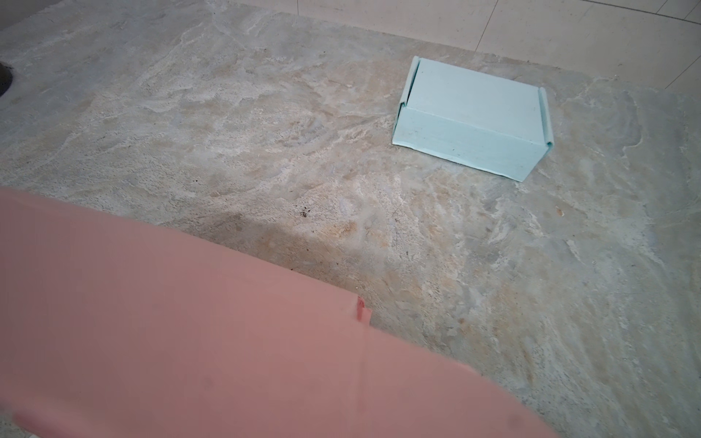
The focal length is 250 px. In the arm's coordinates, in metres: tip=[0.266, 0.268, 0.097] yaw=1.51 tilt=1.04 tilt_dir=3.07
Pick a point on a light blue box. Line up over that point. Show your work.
Light blue box: pixel (471, 117)
Spot straight below the gripper: (331, 389)
Error right in the image ≈ 0.142 m
Error up in the image ≈ 0.225 m
Image right, in the arm's axes = (cos(yaw), sin(yaw)) = (cos(1.51), sin(1.51)) = (0.061, 0.998)
Image up, in the arm's axes = (-sin(yaw), cos(yaw)) = (-0.998, 0.061)
Move = error right · image right + error up · image up = 0.142 · (0.061, 0.998) + 0.225 · (-0.998, 0.061) = (-0.216, 0.155) m
New position = tip + move = (0.266, 0.268) + (-0.216, 0.155) = (0.050, 0.423) m
Distance to move = √((-0.216)² + 0.155²) = 0.266 m
Lined up before moving (within 0.02 m)? 0.266 ≥ 0.02, so no
